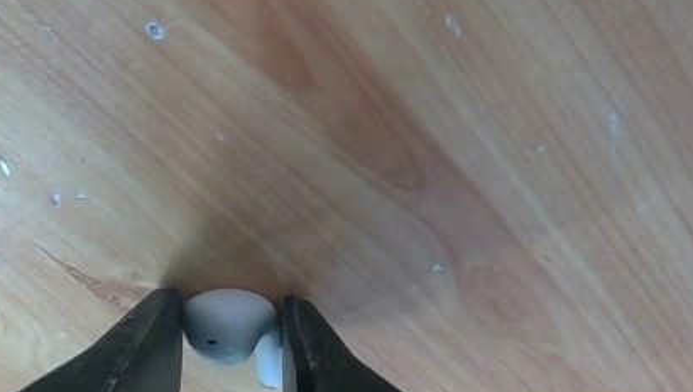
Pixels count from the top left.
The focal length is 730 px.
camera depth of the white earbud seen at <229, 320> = 141 millimetres
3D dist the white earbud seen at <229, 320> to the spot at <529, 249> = 59 millimetres
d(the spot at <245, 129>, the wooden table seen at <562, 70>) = 50 millimetres
